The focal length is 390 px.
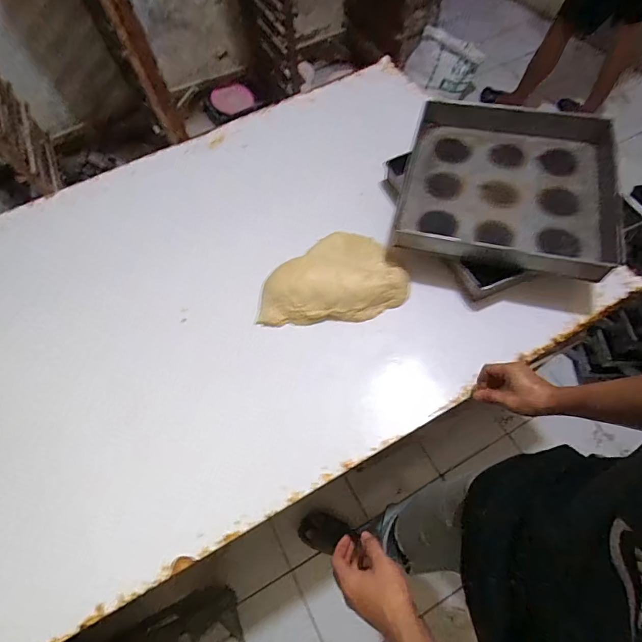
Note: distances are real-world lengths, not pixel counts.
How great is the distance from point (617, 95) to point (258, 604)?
9.328 ft

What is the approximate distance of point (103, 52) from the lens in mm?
1727

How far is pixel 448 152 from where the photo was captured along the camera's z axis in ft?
3.156

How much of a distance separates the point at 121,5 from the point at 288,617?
2.030 meters

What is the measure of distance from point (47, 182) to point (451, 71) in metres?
1.989

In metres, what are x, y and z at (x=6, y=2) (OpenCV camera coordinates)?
(-1.255, -1.269, 1.566)

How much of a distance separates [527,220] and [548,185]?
0.379 feet

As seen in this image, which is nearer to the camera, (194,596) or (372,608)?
(372,608)

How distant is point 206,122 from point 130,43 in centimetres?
83.3

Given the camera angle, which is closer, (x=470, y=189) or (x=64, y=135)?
(x=470, y=189)

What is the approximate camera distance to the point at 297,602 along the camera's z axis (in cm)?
126.5

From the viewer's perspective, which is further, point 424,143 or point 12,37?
point 12,37

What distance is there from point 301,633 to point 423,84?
245.1cm

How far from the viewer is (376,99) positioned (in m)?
1.077

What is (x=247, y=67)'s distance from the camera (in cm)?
200.0

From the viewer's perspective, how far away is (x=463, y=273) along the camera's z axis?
31.48 inches

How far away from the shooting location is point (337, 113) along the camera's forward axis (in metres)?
1.126

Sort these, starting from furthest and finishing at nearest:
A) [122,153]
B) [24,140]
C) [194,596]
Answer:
[122,153] → [24,140] → [194,596]

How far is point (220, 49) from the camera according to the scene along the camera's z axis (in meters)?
1.970

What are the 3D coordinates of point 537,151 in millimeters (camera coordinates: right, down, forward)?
(530, -415, 960)

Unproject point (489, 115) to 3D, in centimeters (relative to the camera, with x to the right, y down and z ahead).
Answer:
(40.2, -48.9, 93.4)

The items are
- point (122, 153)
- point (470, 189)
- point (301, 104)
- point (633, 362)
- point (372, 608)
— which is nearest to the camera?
point (372, 608)

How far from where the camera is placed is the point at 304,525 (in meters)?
1.291
